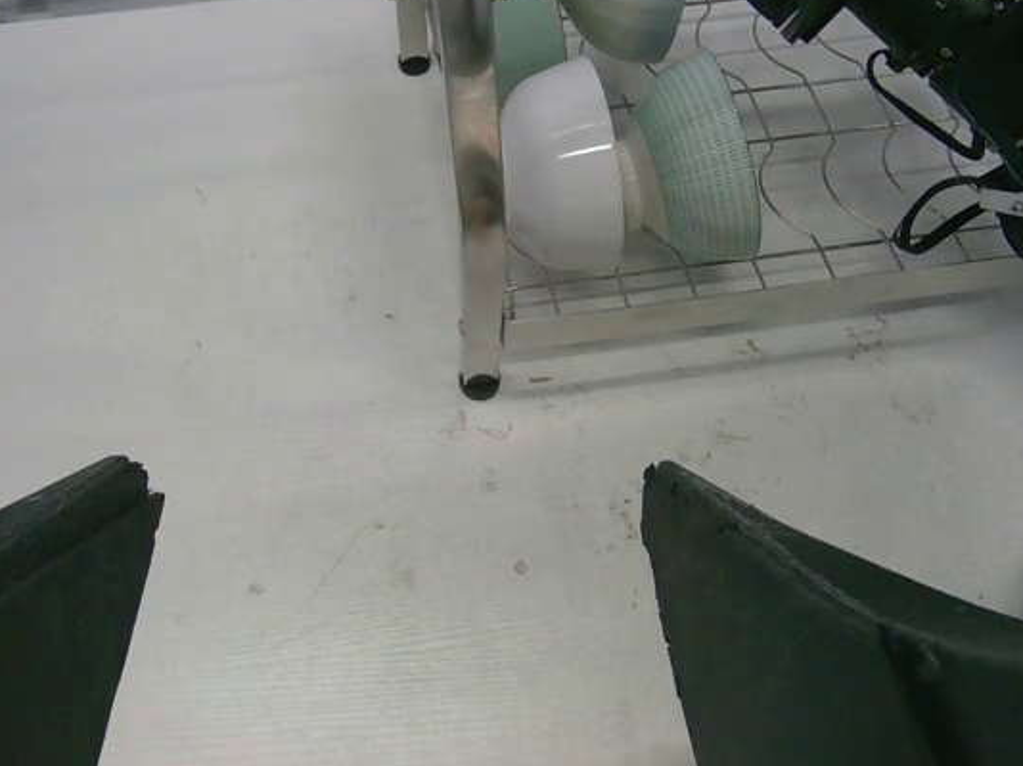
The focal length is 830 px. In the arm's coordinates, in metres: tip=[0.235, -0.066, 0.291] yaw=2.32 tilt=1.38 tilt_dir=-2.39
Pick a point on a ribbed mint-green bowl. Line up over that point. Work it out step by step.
Ribbed mint-green bowl: pixel (696, 129)
Where the gripper would land: (426, 696)
Gap right in the picture: about 0.130 m
Gap up in the picture: about 0.237 m
Picture right, in the arm's axes = (cos(yaw), sin(yaw)) = (cos(2.32), sin(2.32)) = (-0.681, 0.732)
Picture up, in the arm's axes = (-sin(yaw), cos(yaw)) = (-0.732, -0.681)
Move = gap right * picture right + gap up * picture up = 0.130 * (-0.681, 0.732) + 0.237 * (-0.732, -0.681) = (-0.262, -0.066) m
Goal = tip + move = (0.235, -0.066) + (-0.262, -0.066) = (-0.027, -0.132) m
Distance to move = sqrt((-0.262)^2 + (-0.066)^2) = 0.270 m
Already lined up (within 0.02 m)? 0.270 >= 0.02, so no
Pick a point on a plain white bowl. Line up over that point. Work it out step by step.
Plain white bowl: pixel (564, 165)
Where the gripper would land: (426, 696)
Gap right in the picture: about 0.066 m
Gap up in the picture: about 0.217 m
Picture right, in the arm's axes = (cos(yaw), sin(yaw)) = (cos(2.32), sin(2.32)) = (-0.681, 0.732)
Picture up, in the arm's axes = (-sin(yaw), cos(yaw)) = (-0.732, -0.681)
Move = gap right * picture right + gap up * picture up = 0.066 * (-0.681, 0.732) + 0.217 * (-0.732, -0.681) = (-0.204, -0.099) m
Goal = tip + move = (0.235, -0.066) + (-0.204, -0.099) = (0.031, -0.165) m
Distance to move = sqrt((-0.204)^2 + (-0.099)^2) = 0.227 m
Already lined up (within 0.02 m)? 0.227 >= 0.02, so no
